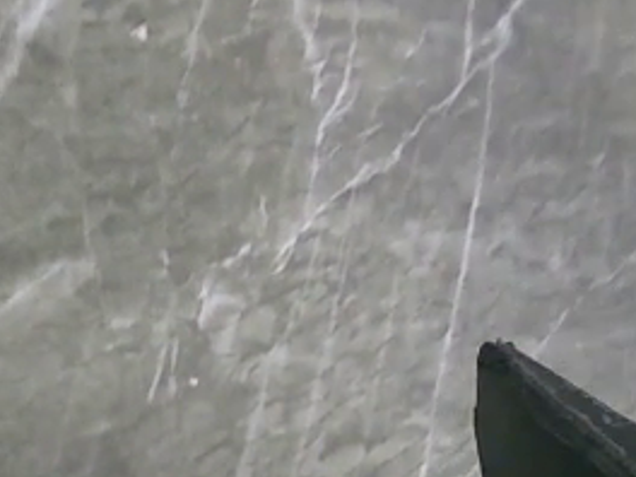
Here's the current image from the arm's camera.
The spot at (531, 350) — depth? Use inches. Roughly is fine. 21 inches
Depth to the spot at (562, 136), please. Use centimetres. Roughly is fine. 58 centimetres
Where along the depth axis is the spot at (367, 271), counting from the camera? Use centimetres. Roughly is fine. 48 centimetres
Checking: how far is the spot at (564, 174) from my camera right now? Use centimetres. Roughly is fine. 57 centimetres
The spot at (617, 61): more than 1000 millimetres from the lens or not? no
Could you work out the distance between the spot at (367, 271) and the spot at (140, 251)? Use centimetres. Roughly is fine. 12 centimetres
